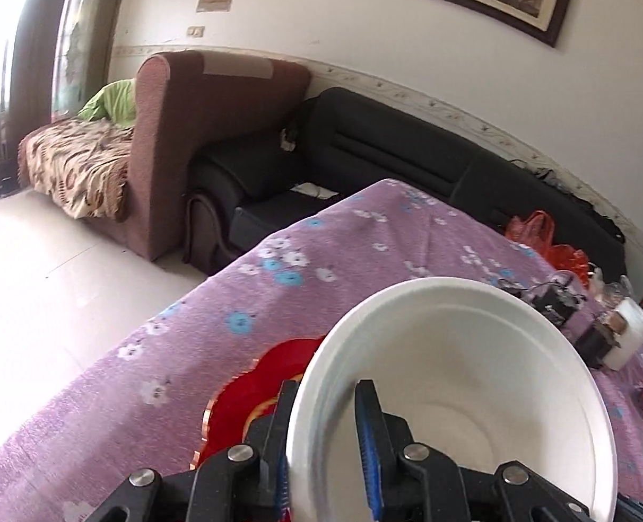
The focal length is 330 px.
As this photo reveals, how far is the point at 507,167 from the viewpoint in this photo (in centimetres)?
133.6

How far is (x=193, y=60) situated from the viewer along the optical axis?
37.62 inches

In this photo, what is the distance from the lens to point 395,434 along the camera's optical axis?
0.083m

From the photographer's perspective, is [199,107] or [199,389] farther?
[199,107]

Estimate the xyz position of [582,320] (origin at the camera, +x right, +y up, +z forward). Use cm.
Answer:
(42.2, -8.1, 39.6)

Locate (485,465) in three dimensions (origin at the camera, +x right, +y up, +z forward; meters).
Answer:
(0.085, -0.103, 0.127)

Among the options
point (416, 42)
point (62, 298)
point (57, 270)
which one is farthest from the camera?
point (416, 42)

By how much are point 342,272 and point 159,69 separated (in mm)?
1062

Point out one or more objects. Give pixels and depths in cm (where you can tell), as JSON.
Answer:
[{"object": "purple flowered tablecloth", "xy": [223, 286], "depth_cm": 28.6}, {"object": "red plate", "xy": [254, 408]}, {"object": "white bowl", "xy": [461, 371], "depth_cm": 14.6}]

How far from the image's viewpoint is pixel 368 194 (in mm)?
576

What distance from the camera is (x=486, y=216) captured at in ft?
4.362

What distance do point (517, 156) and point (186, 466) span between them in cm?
182.9

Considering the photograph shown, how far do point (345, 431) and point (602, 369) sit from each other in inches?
20.80

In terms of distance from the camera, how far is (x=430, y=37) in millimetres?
1362

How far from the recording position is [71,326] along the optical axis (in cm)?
99.8

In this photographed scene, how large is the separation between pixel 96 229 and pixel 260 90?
1.114 m

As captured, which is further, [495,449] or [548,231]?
[548,231]

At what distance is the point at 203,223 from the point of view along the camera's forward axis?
1.345 m
